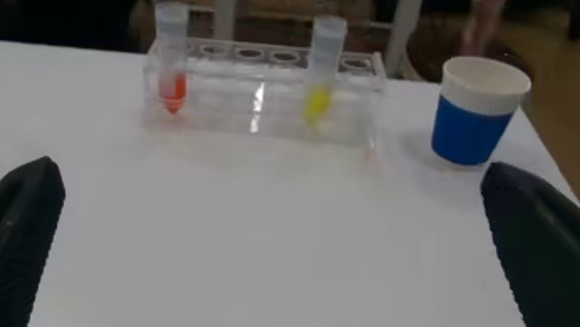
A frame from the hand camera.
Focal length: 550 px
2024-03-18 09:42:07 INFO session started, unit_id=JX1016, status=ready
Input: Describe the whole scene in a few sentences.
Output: A clear rack holding two tubes, one with red contents and one with yellow contents, stands at the far side of a white tabletop. To its right is a white cup with a coloured band around its lower part. Two dark gripper fingers reach in from the left and right edges.
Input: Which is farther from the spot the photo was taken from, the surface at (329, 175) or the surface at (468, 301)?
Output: The surface at (329, 175)
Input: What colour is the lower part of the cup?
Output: Blue
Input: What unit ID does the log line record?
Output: The log line records the unit ID JX1016.
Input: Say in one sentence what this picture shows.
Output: The picture shows a gripper's view of a white table with two tubes in a clear rack and a cup beside it.
